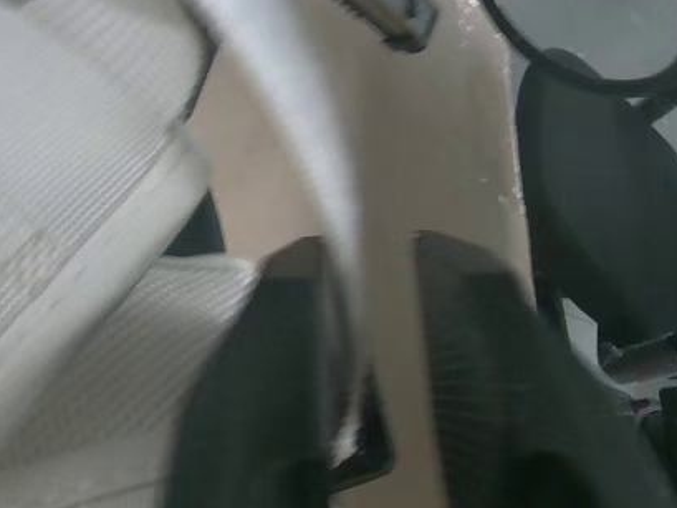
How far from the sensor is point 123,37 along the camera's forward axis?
84mm

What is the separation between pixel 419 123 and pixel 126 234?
188mm

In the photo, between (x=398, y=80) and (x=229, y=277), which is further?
(x=398, y=80)

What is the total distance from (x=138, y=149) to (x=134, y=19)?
0.057 ft

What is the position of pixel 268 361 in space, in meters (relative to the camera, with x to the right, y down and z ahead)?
(-0.007, 0.011, 0.067)

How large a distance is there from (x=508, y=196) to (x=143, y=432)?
212mm

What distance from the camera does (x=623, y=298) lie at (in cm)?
88.9

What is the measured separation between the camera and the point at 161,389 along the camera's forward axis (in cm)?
9.1

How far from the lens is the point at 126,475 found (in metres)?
0.084

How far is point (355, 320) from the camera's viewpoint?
0.082 meters

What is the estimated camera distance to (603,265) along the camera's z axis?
34.65 inches

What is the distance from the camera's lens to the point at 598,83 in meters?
0.190

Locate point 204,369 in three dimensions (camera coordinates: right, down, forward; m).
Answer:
(-0.014, 0.012, 0.069)

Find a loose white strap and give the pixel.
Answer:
(264, 50)

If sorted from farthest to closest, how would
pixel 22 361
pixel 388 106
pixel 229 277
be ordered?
1. pixel 388 106
2. pixel 229 277
3. pixel 22 361

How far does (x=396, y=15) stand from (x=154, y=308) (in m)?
0.087

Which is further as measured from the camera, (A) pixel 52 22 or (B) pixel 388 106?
(B) pixel 388 106

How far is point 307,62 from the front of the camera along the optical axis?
0.088 meters
